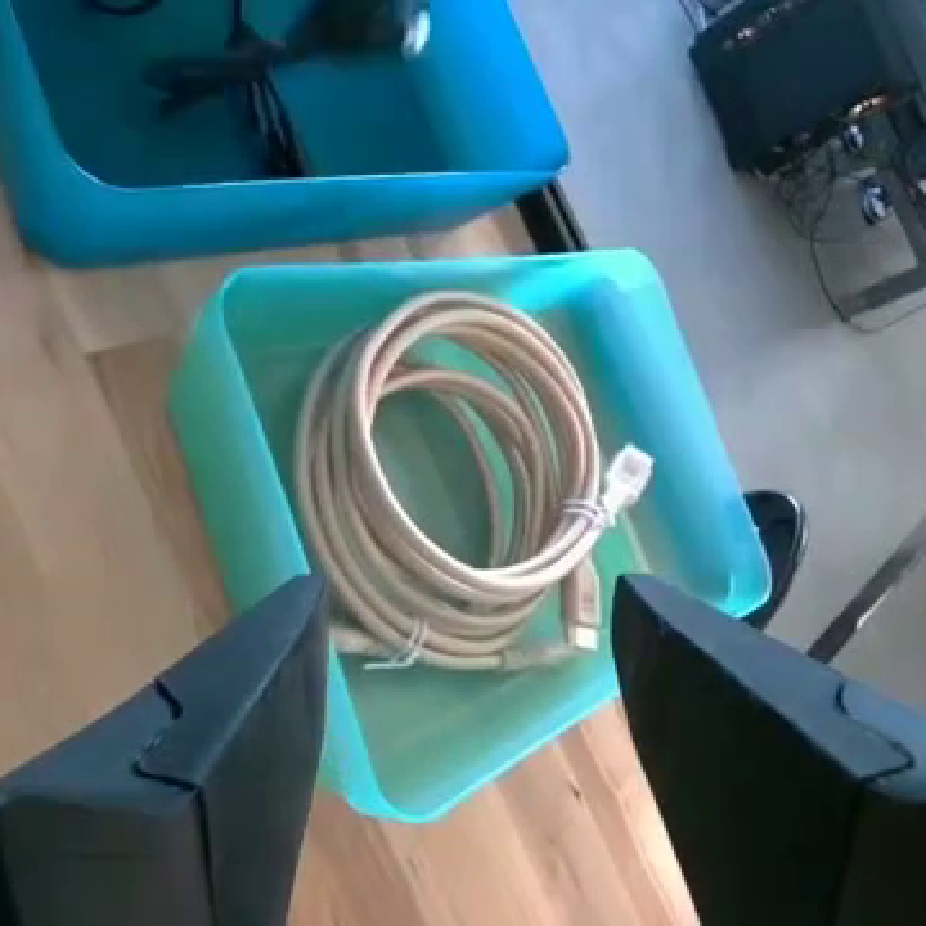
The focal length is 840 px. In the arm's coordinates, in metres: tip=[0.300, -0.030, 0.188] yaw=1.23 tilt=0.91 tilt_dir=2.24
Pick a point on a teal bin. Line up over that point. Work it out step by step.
Teal bin: at (430, 729)
Going straight down, the gripper lands at: (74, 713)
Error right in the picture ≈ 0.144 m
Error up in the picture ≈ 0.001 m
Picture right, in the arm's axes = (cos(yaw), sin(yaw)) = (cos(1.23), sin(1.23)) = (0.334, 0.942)
Picture up, in the arm's axes = (-sin(yaw), cos(yaw)) = (-0.942, 0.334)
Move = error right × picture right + error up × picture up = 0.144 × (0.334, 0.942) + 0.001 × (-0.942, 0.334) = (0.047, 0.136) m
Target = tip + move = (0.300, -0.030) + (0.047, 0.136) = (0.347, 0.106) m
Distance to move = √(0.047² + 0.136²) = 0.144 m
Already lined up (within 0.02 m)? 0.144 ≥ 0.02, so no
